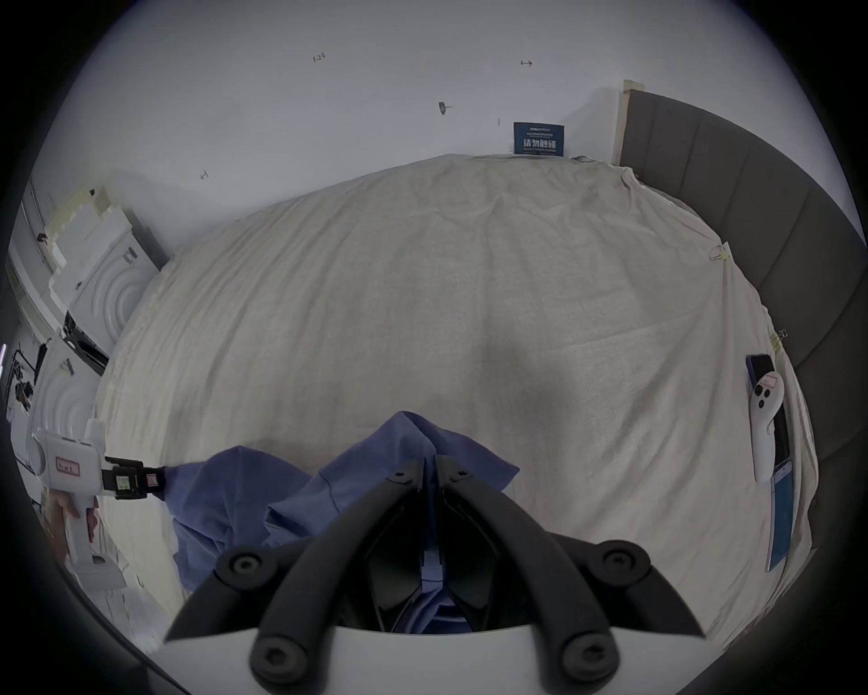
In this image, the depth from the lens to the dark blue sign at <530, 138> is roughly 62.2 centimetres.
